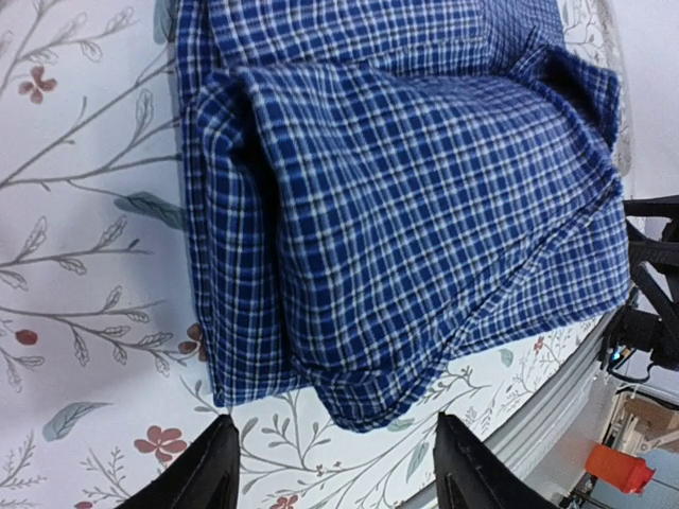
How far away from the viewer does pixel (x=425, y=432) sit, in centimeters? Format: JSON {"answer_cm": 20.0}
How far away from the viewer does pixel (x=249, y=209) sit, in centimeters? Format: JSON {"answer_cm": 8.9}
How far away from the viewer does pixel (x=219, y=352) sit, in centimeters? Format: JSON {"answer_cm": 10.9}
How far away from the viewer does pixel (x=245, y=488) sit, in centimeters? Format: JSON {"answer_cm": 13.8}
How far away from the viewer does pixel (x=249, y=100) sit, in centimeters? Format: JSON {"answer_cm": 8.1}
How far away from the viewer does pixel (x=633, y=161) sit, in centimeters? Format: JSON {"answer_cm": 33.3}
